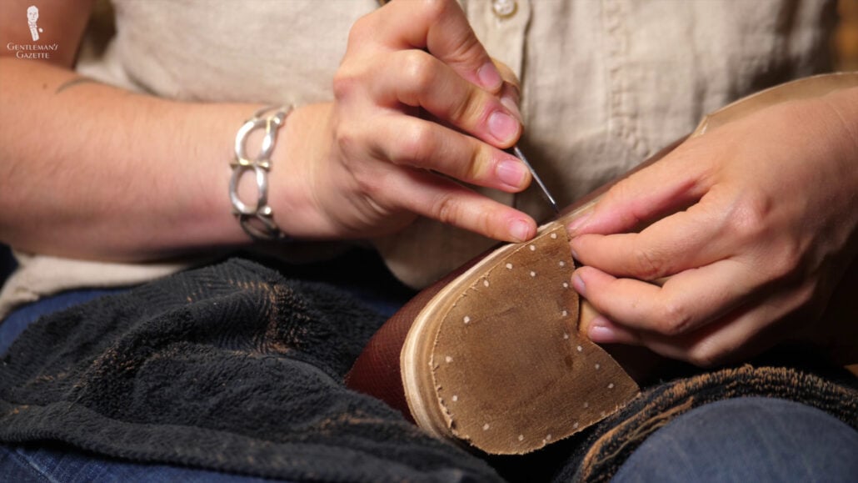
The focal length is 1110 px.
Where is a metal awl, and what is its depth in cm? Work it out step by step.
Pixel: (536, 178)
Edges: (514, 146), (559, 212)
Span in the image = sqrt((559 - 514)**2 + (212 - 146)**2) = 80 px
Actual span ~ 3.2 cm
Depth = focal length * actual span / span in the image = 1110 * 3.2 / 80 = 44.4 cm
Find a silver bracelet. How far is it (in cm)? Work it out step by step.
Pixel: (260, 168)
Edges: (253, 238), (261, 109)
Span in the image = sqrt((261 - 253)**2 + (238 - 109)**2) = 129 px
Actual span ~ 5.7 cm
Depth = focal length * actual span / span in the image = 1110 * 5.7 / 129 = 49.0 cm
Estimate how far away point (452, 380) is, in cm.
41.2
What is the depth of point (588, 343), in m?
0.443
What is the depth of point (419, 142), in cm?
41.9
